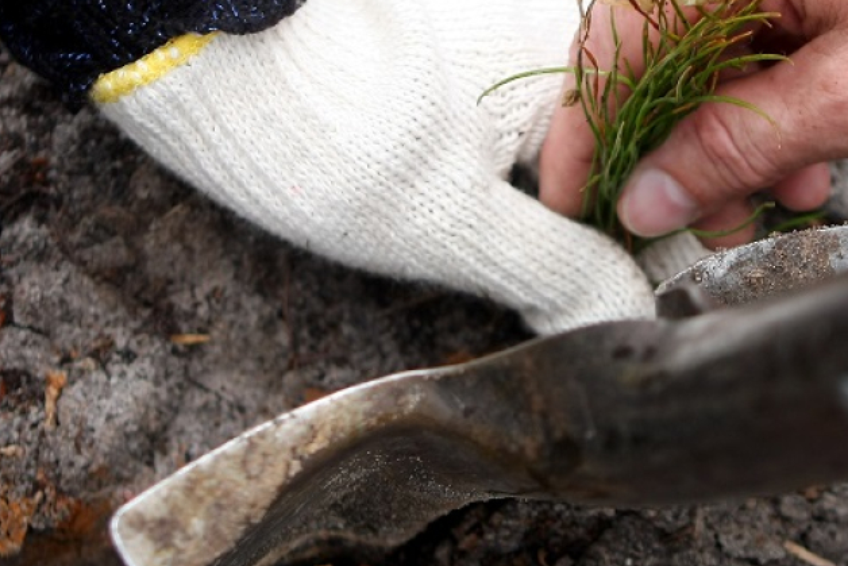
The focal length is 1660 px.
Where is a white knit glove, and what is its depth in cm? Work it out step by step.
Position in the image: (397, 118)
Opposite edges: (174, 42), (690, 245)
Size in the image = √((690 − 174)² + (245 − 42)²) = 554 px
Actual size ≈ 17.3 cm
Distance = focal length × actual size ÷ size in the image = 1660 × 17.3 ÷ 554 = 51.8 cm
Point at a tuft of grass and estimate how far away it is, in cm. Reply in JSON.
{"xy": [665, 62], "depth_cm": 48.9}
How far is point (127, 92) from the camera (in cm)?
49.4
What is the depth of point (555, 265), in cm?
53.0
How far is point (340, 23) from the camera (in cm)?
52.4
